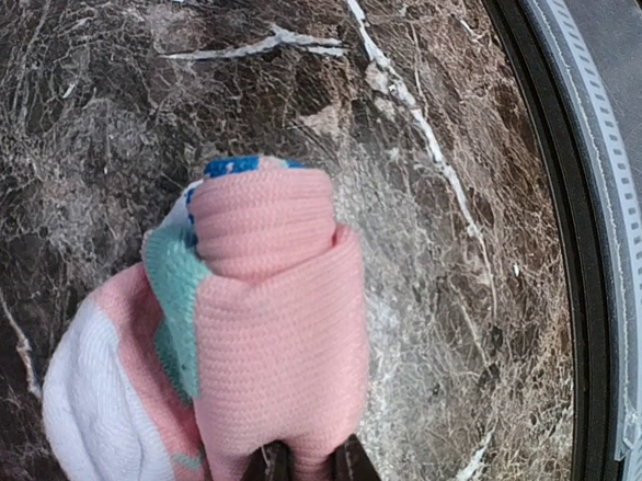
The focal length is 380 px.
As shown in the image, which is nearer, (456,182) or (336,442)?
(336,442)

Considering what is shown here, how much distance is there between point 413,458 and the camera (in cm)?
12.5

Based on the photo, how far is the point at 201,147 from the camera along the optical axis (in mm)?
116

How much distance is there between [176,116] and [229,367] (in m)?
0.085

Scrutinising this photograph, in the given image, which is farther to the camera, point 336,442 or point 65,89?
point 65,89

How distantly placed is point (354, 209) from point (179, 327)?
0.252 feet

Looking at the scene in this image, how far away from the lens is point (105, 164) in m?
0.104

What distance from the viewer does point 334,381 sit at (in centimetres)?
8.0

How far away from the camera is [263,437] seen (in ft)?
0.245

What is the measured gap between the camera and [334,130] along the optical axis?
0.439ft

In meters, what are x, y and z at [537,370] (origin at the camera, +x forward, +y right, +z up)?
(0.155, 0.106, -0.062)

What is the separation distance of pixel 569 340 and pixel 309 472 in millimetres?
163

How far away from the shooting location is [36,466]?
79 mm

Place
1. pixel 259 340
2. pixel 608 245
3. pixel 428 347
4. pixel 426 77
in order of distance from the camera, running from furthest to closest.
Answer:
pixel 608 245 → pixel 426 77 → pixel 428 347 → pixel 259 340

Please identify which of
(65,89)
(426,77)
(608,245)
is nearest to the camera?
(65,89)

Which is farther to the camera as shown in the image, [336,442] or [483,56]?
[483,56]

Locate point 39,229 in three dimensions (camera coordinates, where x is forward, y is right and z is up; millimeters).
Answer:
(93, -86, 4)

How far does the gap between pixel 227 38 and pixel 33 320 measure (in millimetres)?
119

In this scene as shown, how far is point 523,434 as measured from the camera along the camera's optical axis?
0.147m

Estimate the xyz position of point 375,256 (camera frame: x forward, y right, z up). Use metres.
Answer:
(0.131, 0.019, -0.006)

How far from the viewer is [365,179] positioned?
135 millimetres

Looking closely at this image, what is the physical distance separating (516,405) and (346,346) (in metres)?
0.119

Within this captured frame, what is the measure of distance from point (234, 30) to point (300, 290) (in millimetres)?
109
